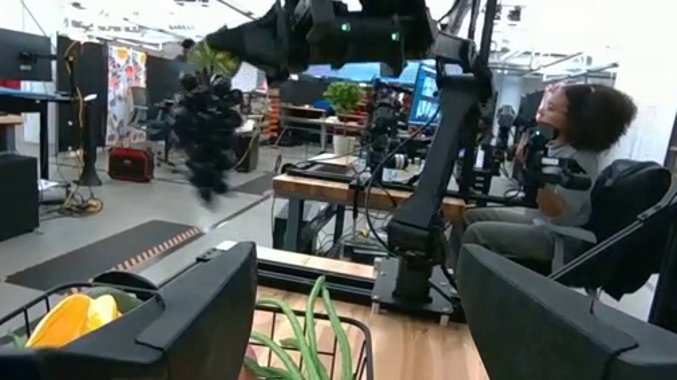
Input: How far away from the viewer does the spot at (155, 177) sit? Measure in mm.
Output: It's 5460 millimeters away.
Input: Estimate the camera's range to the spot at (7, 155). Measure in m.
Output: The depth is 3.036 meters.
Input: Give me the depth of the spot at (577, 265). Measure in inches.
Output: Maybe 26.2 inches.
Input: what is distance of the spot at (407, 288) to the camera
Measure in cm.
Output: About 71.1 centimeters.
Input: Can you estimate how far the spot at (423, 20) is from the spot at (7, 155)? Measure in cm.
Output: Estimated: 358.5 centimeters.
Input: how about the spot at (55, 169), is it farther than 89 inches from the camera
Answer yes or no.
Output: Yes.
